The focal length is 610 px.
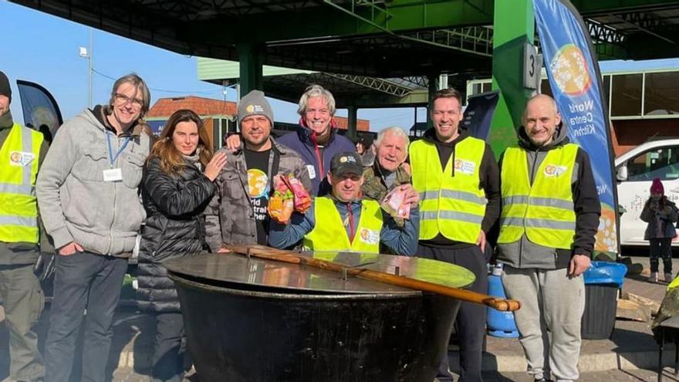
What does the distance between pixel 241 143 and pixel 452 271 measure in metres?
1.65

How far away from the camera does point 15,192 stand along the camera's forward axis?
12.7 ft

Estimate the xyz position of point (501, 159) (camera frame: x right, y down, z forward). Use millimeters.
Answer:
(1044, -203, 3947)

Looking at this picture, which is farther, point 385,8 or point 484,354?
point 385,8

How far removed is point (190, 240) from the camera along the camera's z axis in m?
3.70

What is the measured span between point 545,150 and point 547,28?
232 cm

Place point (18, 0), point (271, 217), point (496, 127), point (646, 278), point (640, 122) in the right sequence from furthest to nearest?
point (640, 122) > point (18, 0) > point (646, 278) > point (496, 127) > point (271, 217)

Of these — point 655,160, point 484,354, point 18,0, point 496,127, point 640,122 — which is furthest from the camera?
point 640,122

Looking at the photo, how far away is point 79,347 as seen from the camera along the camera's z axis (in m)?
4.22

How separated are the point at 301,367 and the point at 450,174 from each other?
1.79 meters

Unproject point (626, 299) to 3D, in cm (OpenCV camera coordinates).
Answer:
(321, 121, 685)

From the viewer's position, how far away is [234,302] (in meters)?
2.45

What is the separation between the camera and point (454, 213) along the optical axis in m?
3.77

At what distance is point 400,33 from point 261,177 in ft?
50.4

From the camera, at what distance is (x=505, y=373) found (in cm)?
490

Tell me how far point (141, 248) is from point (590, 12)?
15526 millimetres

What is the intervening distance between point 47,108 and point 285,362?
14.3 feet

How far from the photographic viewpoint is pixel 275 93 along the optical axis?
3803cm

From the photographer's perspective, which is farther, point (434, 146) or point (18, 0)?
point (18, 0)

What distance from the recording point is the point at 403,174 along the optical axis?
380cm

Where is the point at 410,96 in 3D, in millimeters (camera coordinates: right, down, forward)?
(4439, -5902, 38188)

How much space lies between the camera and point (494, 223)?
395cm

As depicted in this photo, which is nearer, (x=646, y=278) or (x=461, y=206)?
(x=461, y=206)
